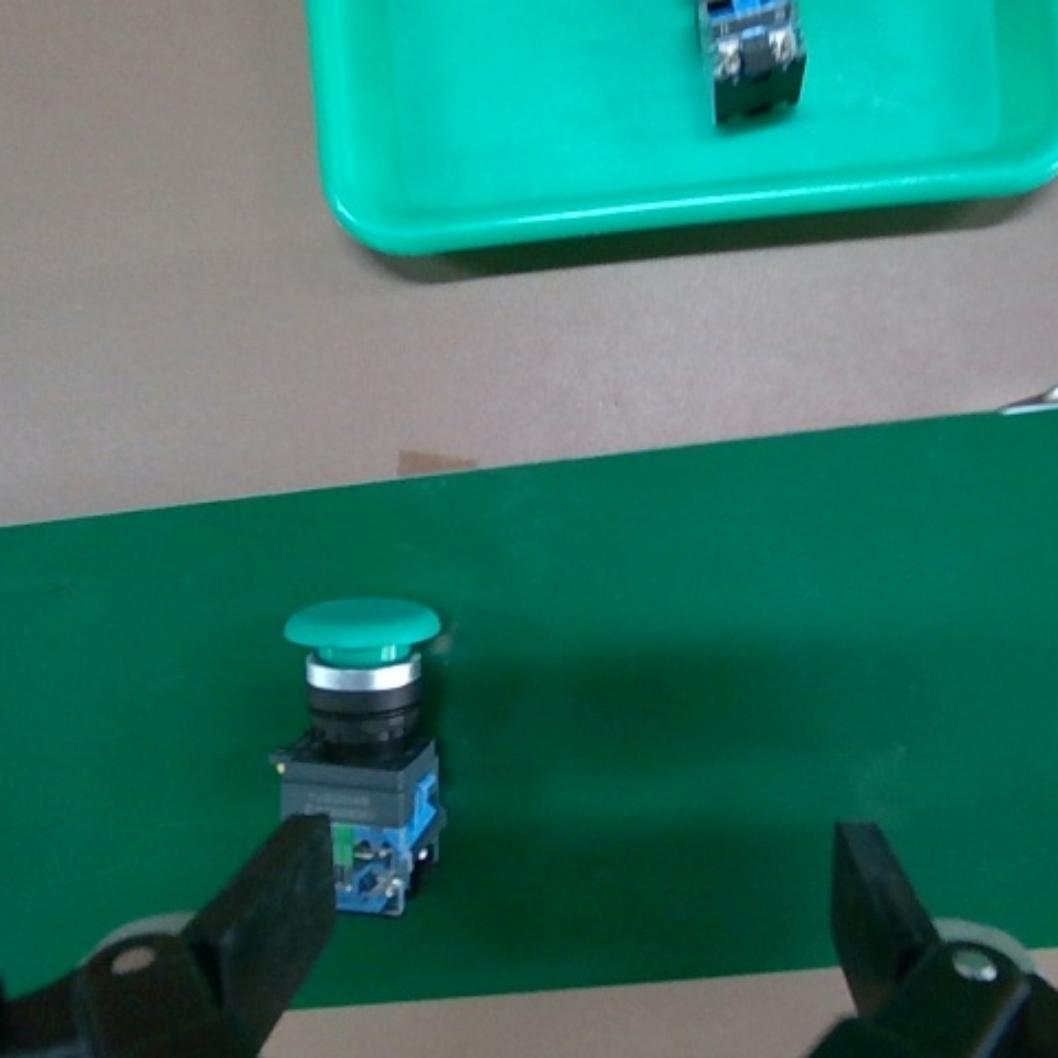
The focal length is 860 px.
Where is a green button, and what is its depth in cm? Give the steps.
Pixel: (355, 633)
Edges: (285, 632), (439, 632)
Apparent size = 439 - 285 = 154 px
Real size ≈ 4.0 cm
Distance from the camera = focal length * real size / apparent size = 860 * 4.0 / 154 = 22.3 cm
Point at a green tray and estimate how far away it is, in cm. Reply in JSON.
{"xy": [477, 122], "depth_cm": 30.4}
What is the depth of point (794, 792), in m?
0.23
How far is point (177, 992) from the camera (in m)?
0.10
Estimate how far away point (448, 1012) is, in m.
0.32
